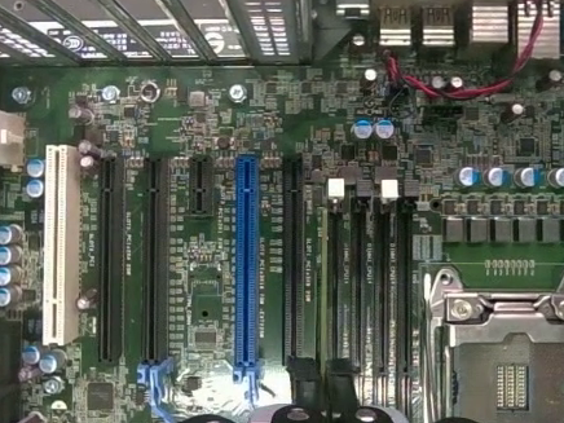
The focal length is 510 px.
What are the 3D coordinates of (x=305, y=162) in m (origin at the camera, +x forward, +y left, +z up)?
(0.228, -0.011, 0.022)

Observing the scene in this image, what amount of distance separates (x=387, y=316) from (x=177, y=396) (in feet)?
0.33

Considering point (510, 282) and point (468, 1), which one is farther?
point (510, 282)

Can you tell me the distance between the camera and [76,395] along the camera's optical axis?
0.24 meters

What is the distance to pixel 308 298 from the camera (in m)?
0.23

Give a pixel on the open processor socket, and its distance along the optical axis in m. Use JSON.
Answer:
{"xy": [518, 366], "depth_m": 0.221}

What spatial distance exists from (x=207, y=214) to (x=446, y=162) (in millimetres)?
109

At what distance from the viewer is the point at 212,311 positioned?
23.2 centimetres

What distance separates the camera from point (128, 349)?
0.768 ft

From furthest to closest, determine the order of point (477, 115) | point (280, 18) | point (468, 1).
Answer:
1. point (477, 115)
2. point (468, 1)
3. point (280, 18)

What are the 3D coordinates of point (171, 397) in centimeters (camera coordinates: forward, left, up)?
(23.3, 4.9, -8.3)

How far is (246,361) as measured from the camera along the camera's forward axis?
22.3 cm

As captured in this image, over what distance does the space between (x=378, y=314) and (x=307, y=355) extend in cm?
3.6

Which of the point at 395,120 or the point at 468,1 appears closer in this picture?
the point at 468,1

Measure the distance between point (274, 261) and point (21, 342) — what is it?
4.71 inches

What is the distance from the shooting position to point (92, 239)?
0.768 feet

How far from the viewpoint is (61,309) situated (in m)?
0.22

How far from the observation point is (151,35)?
0.636ft
